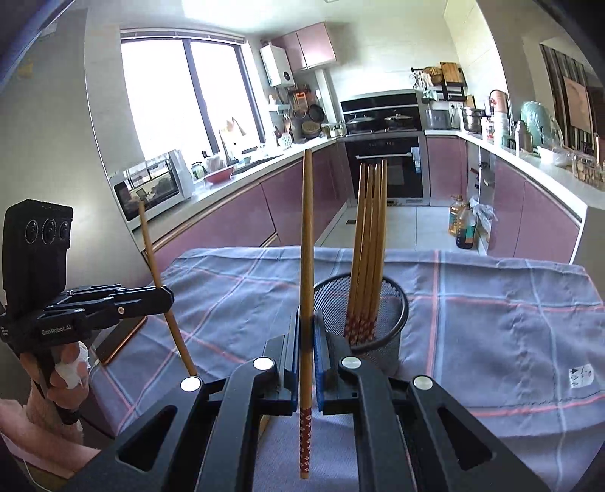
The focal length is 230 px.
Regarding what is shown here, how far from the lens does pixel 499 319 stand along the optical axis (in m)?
0.200

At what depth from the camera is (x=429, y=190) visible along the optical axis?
2.002 m

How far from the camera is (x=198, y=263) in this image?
50.2 centimetres

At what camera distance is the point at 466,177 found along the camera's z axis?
1.624 metres

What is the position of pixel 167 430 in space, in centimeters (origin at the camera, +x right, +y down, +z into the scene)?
(-4.4, 5.5, 5.0)

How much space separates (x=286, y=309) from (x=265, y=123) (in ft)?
7.607

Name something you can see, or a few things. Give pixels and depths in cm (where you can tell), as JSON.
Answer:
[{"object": "black mesh cup", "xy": [378, 341]}, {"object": "white label", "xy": [580, 377]}, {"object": "cloth", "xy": [492, 322], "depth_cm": 20.3}]

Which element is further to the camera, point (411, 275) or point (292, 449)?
point (411, 275)

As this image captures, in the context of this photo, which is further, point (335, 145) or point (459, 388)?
point (335, 145)

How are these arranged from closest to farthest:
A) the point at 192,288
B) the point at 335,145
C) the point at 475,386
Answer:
the point at 475,386 < the point at 192,288 < the point at 335,145

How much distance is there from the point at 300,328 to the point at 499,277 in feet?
1.038

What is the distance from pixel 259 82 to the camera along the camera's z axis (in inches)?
70.88

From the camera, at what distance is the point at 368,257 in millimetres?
191

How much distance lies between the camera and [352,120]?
2.116m

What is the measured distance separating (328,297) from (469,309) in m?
0.185

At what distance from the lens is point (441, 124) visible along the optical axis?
1.663 meters

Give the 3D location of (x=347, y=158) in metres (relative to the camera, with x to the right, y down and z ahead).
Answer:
(0.445, -1.049, 2.179)

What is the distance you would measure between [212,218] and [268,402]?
93.5 centimetres
